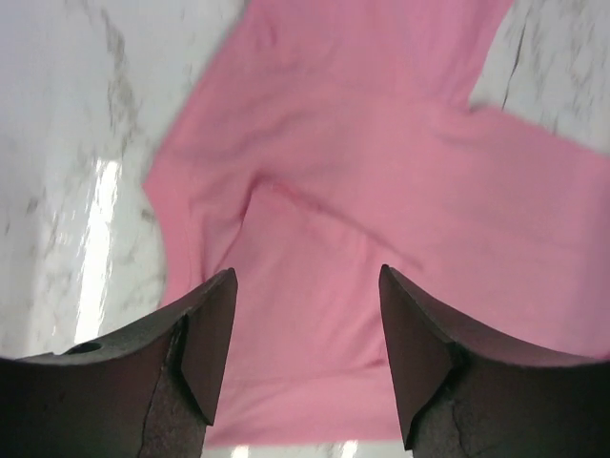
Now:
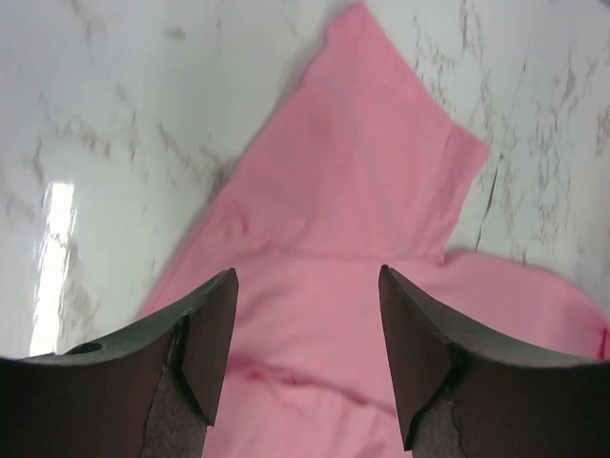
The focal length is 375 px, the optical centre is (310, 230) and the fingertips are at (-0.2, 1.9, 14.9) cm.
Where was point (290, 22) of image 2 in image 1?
out of view
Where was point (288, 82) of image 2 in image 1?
out of view
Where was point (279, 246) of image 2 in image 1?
[306, 67]
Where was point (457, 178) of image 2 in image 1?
[482, 25]
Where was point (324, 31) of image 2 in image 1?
out of view
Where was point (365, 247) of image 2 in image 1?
[390, 81]
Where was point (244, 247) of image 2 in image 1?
[272, 61]
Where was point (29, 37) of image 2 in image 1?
out of view
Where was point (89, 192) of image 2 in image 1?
out of view
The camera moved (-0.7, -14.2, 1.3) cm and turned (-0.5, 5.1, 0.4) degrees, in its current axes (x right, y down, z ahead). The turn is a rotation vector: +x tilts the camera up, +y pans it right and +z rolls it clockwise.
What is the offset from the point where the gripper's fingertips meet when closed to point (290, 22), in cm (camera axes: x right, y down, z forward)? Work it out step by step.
Same point in image 1: out of view, so can't triangulate
Estimated depth ≈ 24.6 cm
Right of the camera ≈ -1.3 cm
Down from the camera ≈ -13.8 cm
From the fingertips = (right, down, depth) - fingertips = (-1.3, -13.8, 24.6) - (-0.2, 1.9, 14.9) = (-1.1, -15.7, 9.7) cm
Would the fingertips close on that exact spot? no
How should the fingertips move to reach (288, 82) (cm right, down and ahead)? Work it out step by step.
Same point in image 1: out of view, so can't triangulate
Estimated depth ≈ 25.3 cm
Right of the camera = (x - centre x) × depth / focal length = (288 - 310) × 25.3 / 375 = -1.5 cm
Down from the camera = (y - centre y) × depth / focal length = (82 - 230) × 25.3 / 375 = -10.0 cm
From the fingertips = (right, down, depth) - fingertips = (-1.5, -10.0, 25.3) - (-0.2, 1.9, 14.9) = (-1.3, -11.9, 10.4) cm
Would the fingertips close on that exact spot? no
